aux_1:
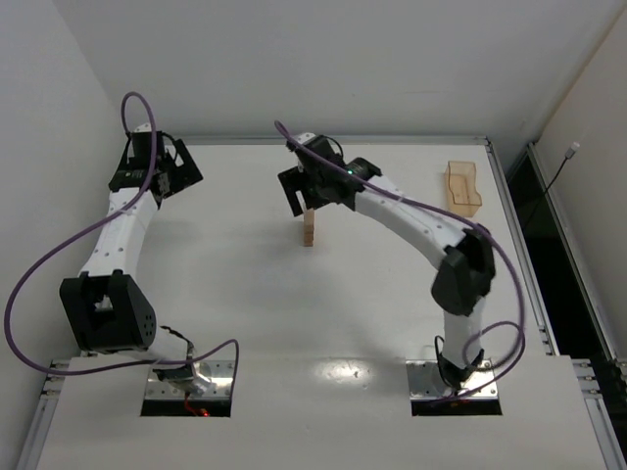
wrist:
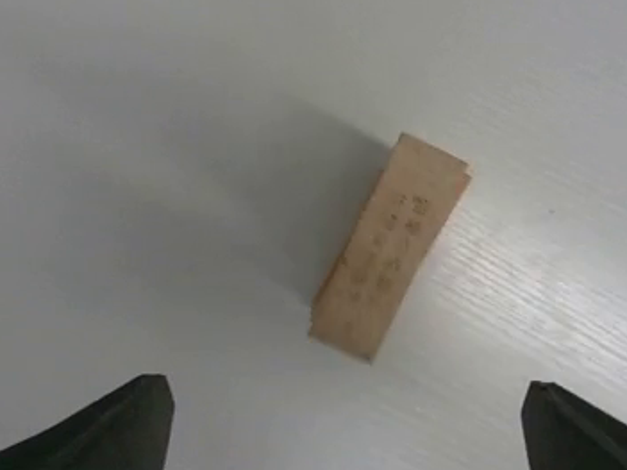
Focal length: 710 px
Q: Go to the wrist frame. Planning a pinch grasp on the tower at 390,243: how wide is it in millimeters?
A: 29
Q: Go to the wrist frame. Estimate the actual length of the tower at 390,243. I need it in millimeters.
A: 85
